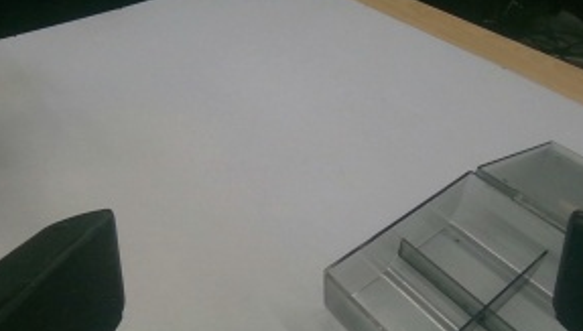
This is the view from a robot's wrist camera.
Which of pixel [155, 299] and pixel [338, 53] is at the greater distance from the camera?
pixel [338, 53]
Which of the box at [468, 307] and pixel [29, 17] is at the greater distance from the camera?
pixel [29, 17]
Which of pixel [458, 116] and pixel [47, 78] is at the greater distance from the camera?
pixel [47, 78]
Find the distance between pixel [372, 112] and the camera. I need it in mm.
402 mm
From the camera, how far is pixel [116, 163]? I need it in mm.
357 mm
